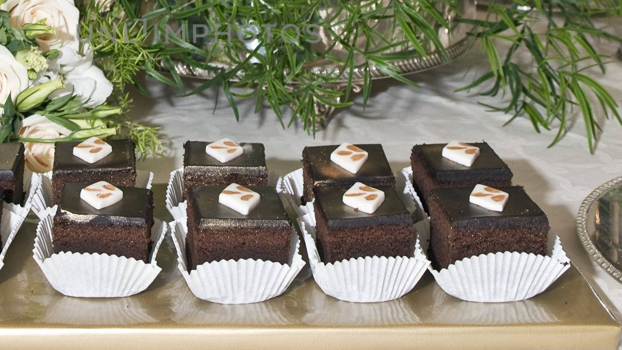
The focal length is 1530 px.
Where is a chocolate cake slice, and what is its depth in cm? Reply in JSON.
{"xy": [484, 223], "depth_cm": 73.7}
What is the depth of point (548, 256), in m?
0.739
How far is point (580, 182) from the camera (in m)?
0.917
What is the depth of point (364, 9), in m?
0.915
